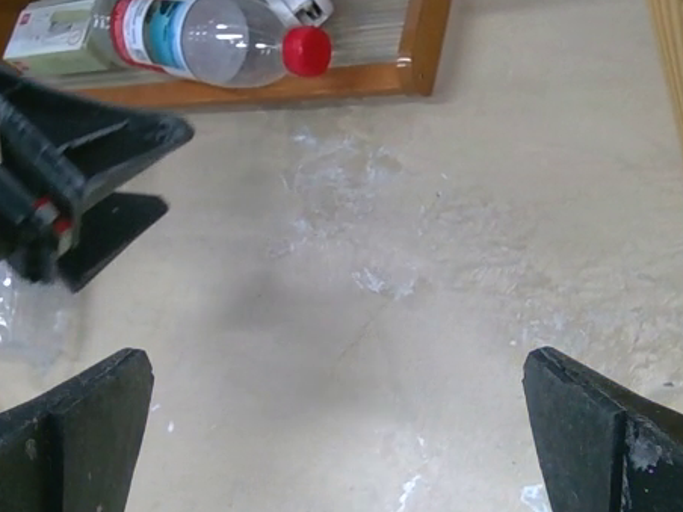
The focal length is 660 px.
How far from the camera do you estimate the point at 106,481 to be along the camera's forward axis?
4.71 inches

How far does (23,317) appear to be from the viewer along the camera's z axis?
0.517m

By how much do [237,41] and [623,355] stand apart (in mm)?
323

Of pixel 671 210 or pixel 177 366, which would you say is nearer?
pixel 671 210

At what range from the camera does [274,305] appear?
459 mm

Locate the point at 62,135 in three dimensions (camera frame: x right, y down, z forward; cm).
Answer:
(-13.4, -5.8, 31.7)

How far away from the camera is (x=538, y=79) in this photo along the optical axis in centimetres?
41.9

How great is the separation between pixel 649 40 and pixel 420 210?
169 mm

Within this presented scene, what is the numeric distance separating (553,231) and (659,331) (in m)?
0.081

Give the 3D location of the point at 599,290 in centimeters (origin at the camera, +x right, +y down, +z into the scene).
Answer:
(14.3, 2.0, 36.2)

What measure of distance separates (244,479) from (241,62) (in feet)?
0.943

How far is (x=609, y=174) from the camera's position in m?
0.379

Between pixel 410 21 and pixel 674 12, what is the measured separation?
24.5 cm

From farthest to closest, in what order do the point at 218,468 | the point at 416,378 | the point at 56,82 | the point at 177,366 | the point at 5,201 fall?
the point at 56,82 → the point at 177,366 → the point at 218,468 → the point at 416,378 → the point at 5,201

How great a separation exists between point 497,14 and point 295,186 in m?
0.183

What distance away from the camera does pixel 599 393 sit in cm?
10.9

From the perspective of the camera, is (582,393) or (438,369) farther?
(438,369)

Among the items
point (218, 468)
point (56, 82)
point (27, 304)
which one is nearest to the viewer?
point (218, 468)

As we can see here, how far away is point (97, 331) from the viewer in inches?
20.97

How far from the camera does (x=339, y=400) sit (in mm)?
413

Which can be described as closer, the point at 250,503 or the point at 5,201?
the point at 5,201

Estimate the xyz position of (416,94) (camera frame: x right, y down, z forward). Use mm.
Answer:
(50, -107, 442)

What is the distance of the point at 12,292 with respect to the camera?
511 millimetres
